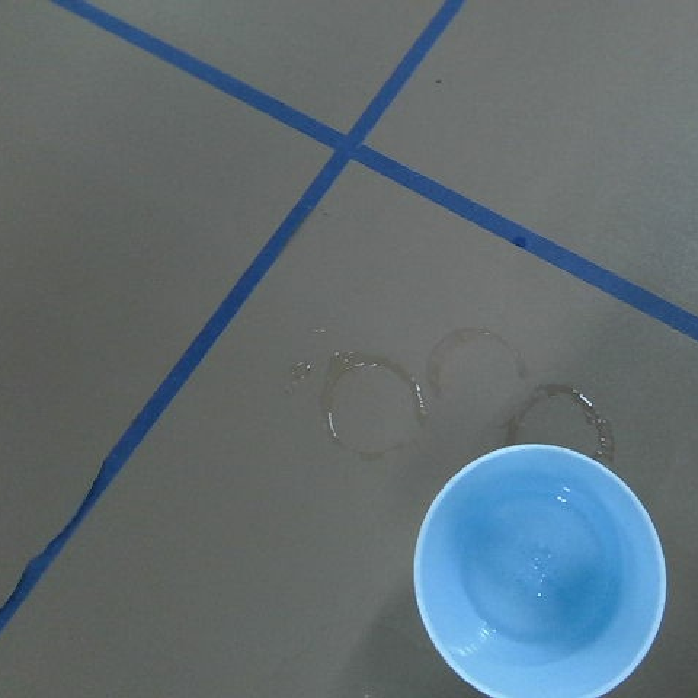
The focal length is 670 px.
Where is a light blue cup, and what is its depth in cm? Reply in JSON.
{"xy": [540, 560], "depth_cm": 28.0}
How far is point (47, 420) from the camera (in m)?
0.332
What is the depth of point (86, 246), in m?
0.357
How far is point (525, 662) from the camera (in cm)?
24.1
